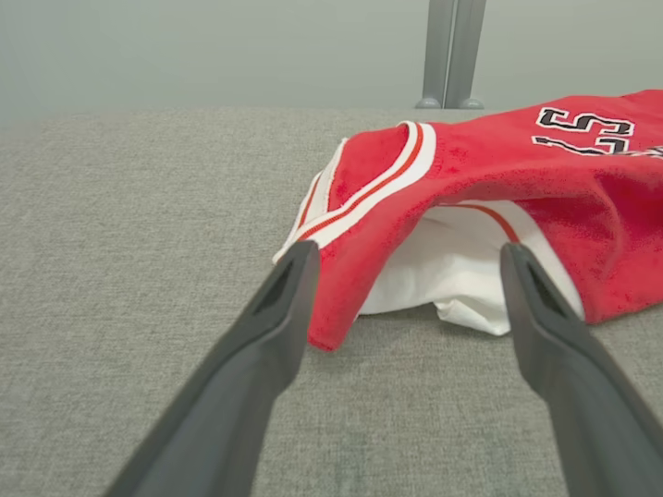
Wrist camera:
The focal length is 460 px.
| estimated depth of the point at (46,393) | 18.0 cm |
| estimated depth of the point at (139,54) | 63.5 cm |
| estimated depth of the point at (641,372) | 16.3 cm |
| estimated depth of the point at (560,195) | 15.3 cm |
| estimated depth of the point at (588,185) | 14.8 cm |
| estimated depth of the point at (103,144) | 32.3 cm |
